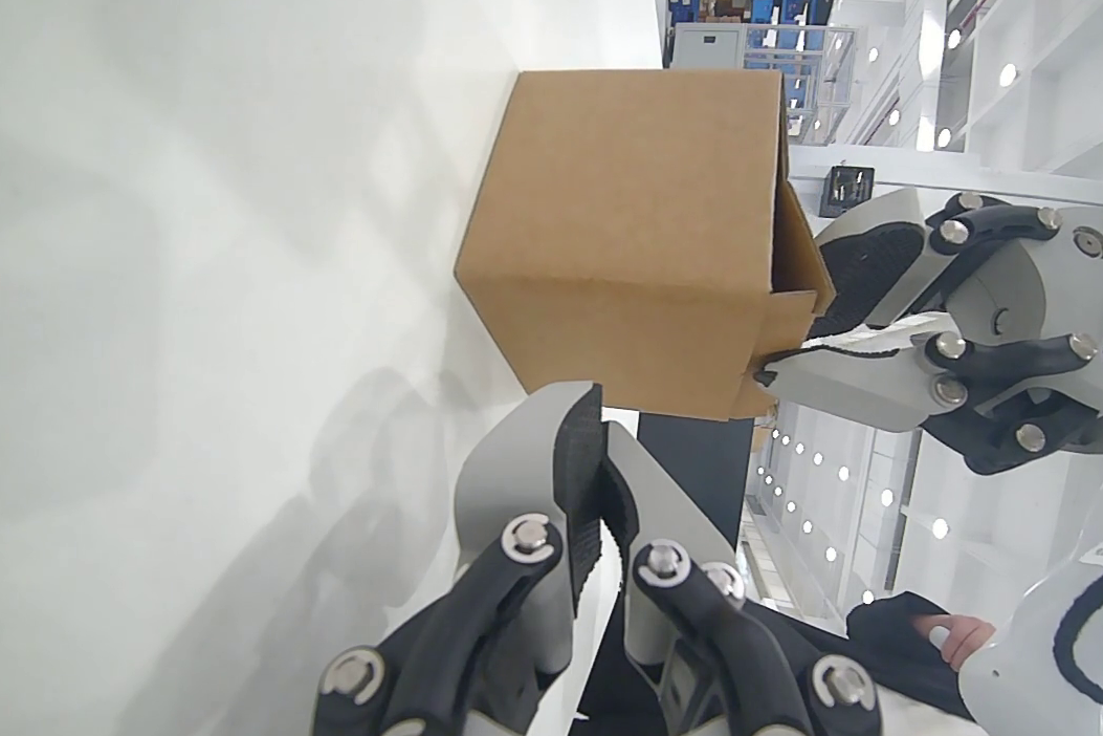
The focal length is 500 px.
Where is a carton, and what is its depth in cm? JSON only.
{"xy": [625, 237], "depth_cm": 12.8}
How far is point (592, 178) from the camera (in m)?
0.136
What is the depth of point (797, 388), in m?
0.155
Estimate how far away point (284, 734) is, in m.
0.084
